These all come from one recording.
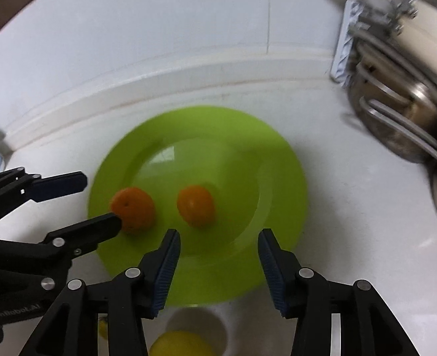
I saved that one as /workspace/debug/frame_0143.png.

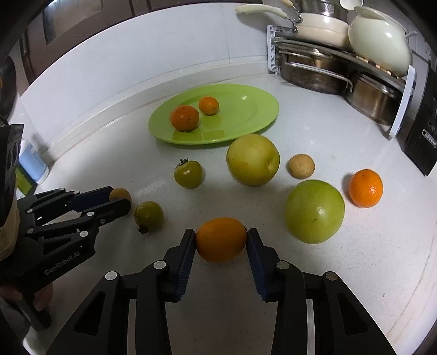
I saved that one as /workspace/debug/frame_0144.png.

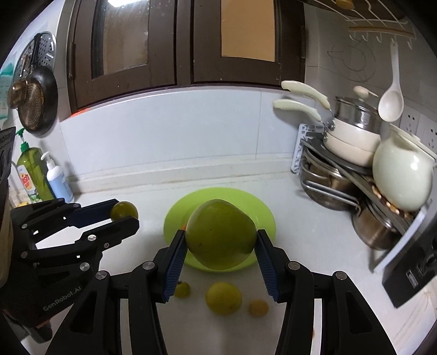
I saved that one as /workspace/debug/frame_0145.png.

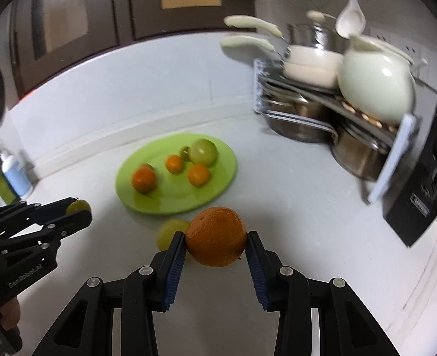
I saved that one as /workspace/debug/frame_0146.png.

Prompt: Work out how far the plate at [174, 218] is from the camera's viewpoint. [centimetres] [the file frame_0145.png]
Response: 33.9 cm.

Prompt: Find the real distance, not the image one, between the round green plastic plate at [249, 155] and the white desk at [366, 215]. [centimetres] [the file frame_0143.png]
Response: 14.7 cm.

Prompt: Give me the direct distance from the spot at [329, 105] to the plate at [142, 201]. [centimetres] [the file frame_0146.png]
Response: 35.7 cm.

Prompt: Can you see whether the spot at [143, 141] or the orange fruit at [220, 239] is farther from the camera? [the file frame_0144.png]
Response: The spot at [143, 141].

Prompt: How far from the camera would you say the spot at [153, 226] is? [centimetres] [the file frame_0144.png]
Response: 14.0 cm.

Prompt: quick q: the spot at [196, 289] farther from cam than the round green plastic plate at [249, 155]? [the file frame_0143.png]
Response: No.

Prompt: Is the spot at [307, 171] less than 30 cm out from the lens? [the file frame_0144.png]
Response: Yes.

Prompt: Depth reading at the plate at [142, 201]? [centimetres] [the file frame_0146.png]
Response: 26.7 cm.

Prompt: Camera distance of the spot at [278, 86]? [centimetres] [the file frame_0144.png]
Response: 35.3 cm.

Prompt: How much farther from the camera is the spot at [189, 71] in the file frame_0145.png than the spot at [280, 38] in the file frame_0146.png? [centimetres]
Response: 5.3 cm.

